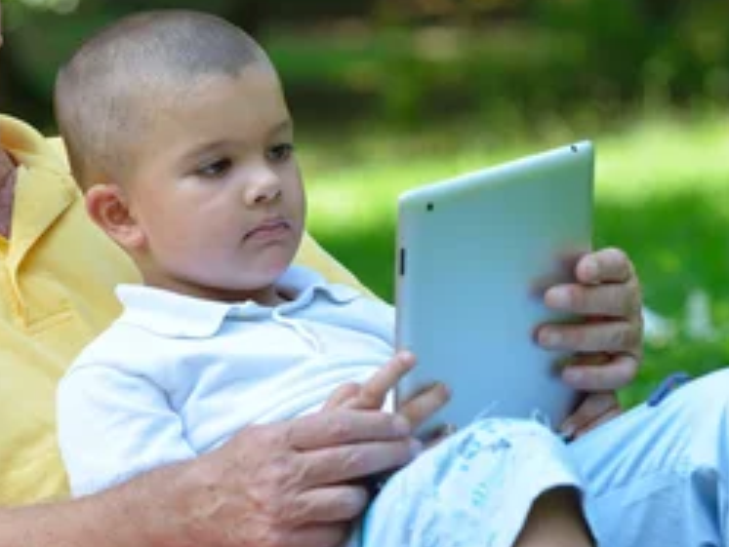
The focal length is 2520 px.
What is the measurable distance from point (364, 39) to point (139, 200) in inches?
894

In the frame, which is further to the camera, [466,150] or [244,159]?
[466,150]

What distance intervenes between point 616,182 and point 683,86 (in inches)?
178

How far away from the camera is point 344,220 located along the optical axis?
10.0 meters

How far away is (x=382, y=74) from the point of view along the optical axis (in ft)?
57.7

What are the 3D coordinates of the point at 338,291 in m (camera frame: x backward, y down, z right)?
(-3.48, 0.02, -0.04)

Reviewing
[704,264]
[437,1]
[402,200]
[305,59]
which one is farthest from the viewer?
[437,1]

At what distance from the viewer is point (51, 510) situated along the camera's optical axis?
3197 mm

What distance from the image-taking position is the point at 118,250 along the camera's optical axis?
371 cm

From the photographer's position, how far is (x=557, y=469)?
2.94 m

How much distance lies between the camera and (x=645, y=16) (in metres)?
15.3

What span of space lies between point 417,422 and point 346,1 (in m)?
26.2

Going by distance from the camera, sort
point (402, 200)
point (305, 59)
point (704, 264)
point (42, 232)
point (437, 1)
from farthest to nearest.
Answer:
point (437, 1) → point (305, 59) → point (704, 264) → point (42, 232) → point (402, 200)

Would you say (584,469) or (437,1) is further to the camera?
(437,1)

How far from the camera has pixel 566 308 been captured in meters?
3.39

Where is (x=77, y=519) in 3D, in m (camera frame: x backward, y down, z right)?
(-3.16, 0.31, -0.36)

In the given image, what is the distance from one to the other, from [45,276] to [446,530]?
91 cm

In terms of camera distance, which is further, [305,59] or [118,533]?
[305,59]

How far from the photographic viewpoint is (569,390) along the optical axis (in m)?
3.48

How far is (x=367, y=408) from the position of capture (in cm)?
307

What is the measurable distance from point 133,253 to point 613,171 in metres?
7.72

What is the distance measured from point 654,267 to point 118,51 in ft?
15.5

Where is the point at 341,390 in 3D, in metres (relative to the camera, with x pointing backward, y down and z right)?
(-3.10, 0.14, -0.03)
